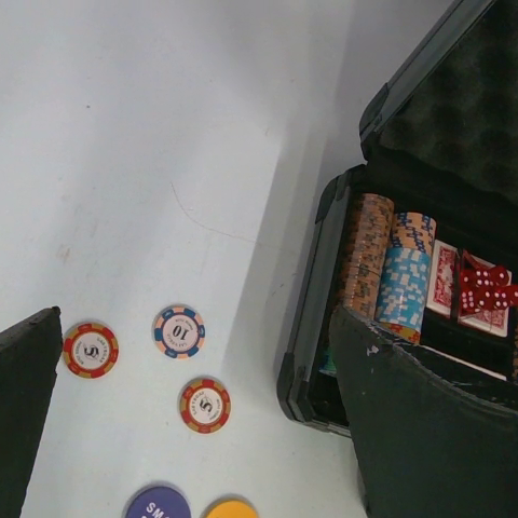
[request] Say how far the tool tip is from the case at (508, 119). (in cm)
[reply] 33.6 centimetres
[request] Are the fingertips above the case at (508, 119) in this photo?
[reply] no
